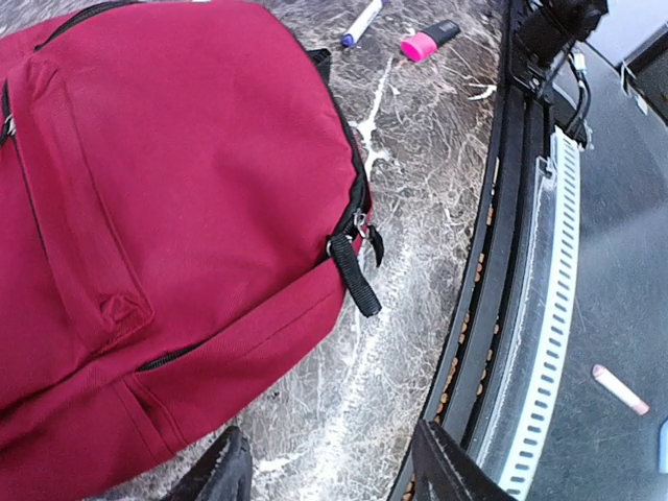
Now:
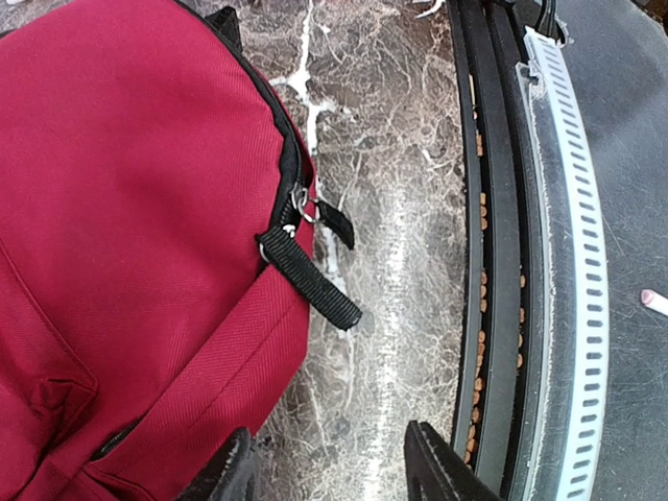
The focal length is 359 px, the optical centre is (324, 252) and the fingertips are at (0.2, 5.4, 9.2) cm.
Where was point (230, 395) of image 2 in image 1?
[273, 342]
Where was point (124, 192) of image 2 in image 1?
[219, 174]
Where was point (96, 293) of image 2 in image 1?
[174, 244]
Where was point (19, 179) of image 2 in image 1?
[125, 133]
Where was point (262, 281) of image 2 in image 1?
[321, 268]
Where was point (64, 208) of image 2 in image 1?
[162, 170]
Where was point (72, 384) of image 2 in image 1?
[137, 308]
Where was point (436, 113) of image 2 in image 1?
[463, 183]
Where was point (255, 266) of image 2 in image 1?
[315, 257]
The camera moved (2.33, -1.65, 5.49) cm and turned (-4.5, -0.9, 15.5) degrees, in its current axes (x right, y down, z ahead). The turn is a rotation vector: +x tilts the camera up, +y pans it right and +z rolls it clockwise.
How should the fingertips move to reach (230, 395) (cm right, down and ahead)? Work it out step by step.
Match in image 1: (273, 342)
Lens distortion: too large to triangulate
Depth ≈ 12.3 cm
Right of the camera ≈ -3.5 cm
Down from the camera ≈ 5.3 cm
From the fingertips = (right, down, depth) - fingertips = (-3.5, 5.3, 12.3) - (0.2, 5.4, 9.2) = (-3.7, -0.1, 3.1) cm
Between the fingers? no
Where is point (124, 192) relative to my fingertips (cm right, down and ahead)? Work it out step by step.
Match in image 1: (219, 174)
Lens distortion: too large to triangulate
Depth ≈ 15.4 cm
Right of the camera ≈ -9.7 cm
Down from the camera ≈ -2.9 cm
From the fingertips = (right, down, depth) - fingertips = (-9.7, -2.9, 15.4) - (0.2, 5.4, 9.2) = (-9.9, -8.3, 6.2) cm
Between the fingers? no
